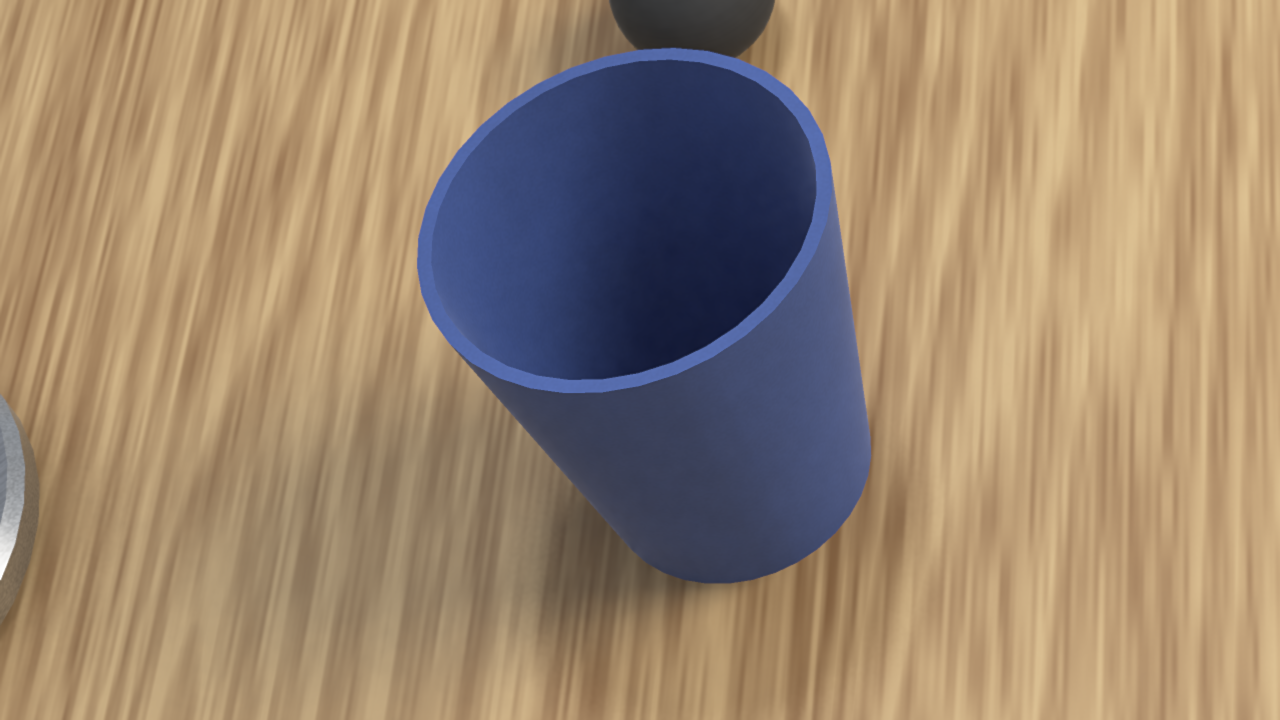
Depth to point (394, 146), please.
a) 533 millimetres
b) 780 millimetres
Answer:
b)
How far is point (555, 353) from me, looking through this camera?
a) 678 millimetres
b) 142 millimetres
c) 310 millimetres
Answer:
a)
point (227, 81) further from lens than the cup located at (645, 273)
a) Yes
b) No
Answer:
a)
depth from camera for point (186, 565)
a) 2822 millimetres
b) 722 millimetres
c) 1428 millimetres
Answer:
b)
Distance of point (581, 214) from the lens?
a) 672 millimetres
b) 1154 millimetres
c) 1984 millimetres
d) 3410 millimetres
Answer:
a)
What distance is point (287, 689) from the camera at?
a) 695 millimetres
b) 367 millimetres
c) 2490 millimetres
d) 1315 millimetres
Answer:
a)
